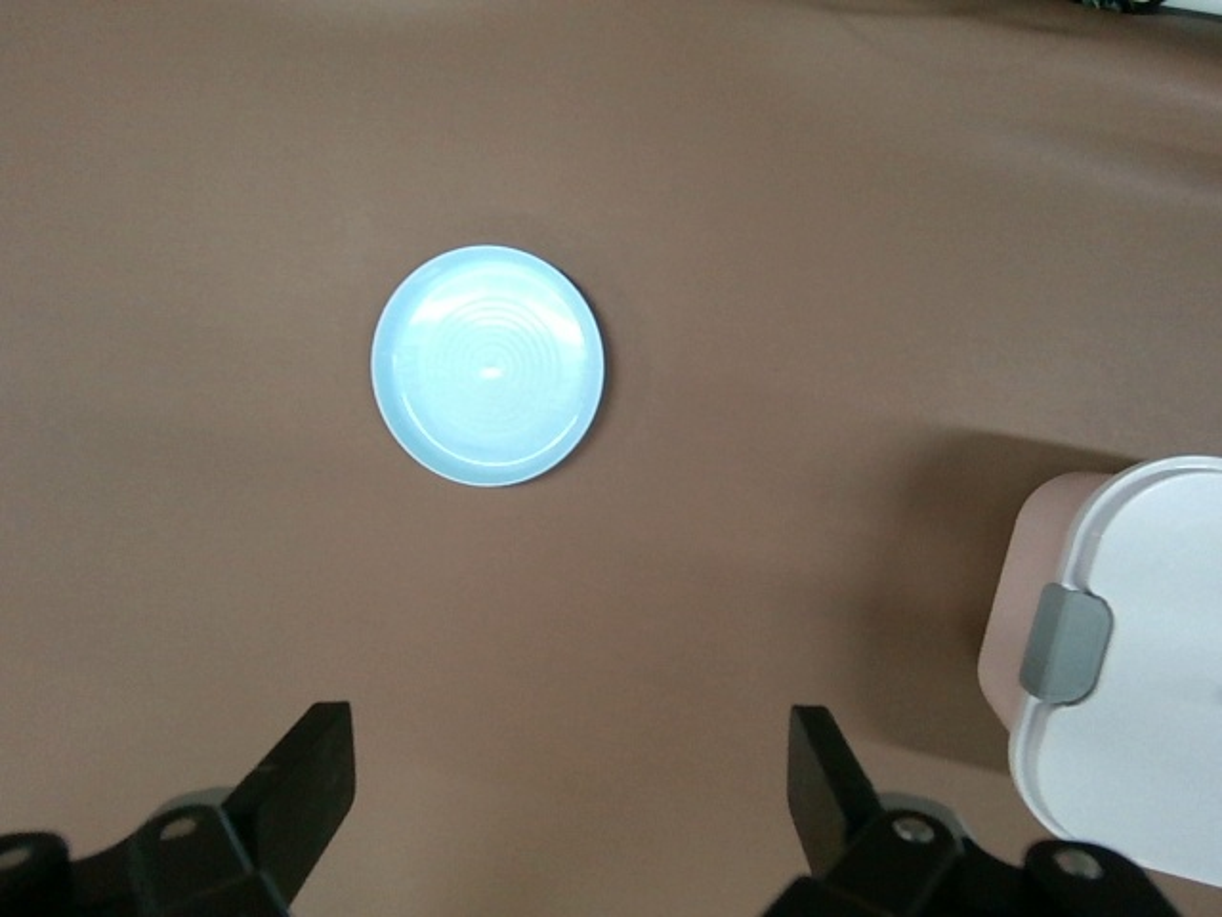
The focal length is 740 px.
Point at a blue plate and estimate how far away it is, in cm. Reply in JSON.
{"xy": [489, 365], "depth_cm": 58.4}
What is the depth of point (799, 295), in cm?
55.7
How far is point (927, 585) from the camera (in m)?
0.57
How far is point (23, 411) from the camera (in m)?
0.64
